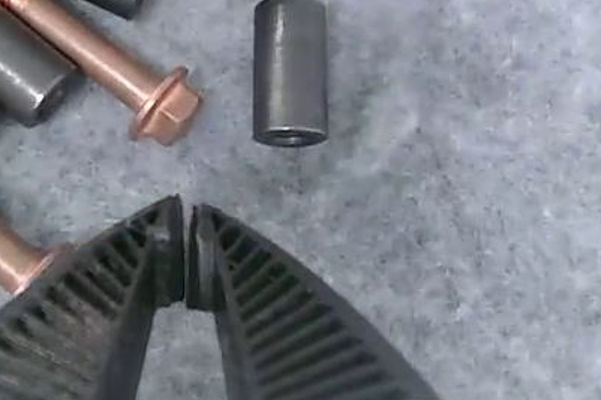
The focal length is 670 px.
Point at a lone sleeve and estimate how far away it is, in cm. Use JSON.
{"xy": [290, 68], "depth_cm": 16.1}
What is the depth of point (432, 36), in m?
0.190
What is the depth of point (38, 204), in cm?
15.4
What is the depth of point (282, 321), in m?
0.098
